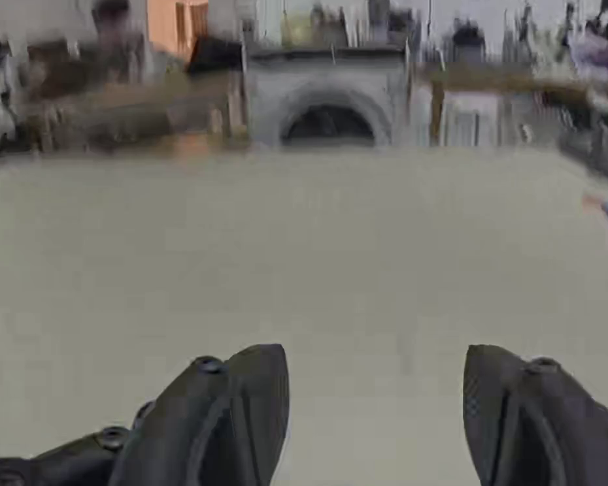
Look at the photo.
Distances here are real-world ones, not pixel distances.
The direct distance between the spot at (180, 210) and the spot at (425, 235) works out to 0.47 m.
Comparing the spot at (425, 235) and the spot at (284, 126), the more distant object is the spot at (284, 126).
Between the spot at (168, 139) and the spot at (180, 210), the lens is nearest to the spot at (180, 210).
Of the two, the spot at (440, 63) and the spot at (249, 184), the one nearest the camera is the spot at (249, 184).
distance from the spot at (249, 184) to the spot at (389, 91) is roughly 0.70 m
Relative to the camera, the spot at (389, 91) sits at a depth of 1.20 m.
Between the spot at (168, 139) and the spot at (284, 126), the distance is 0.84 m.
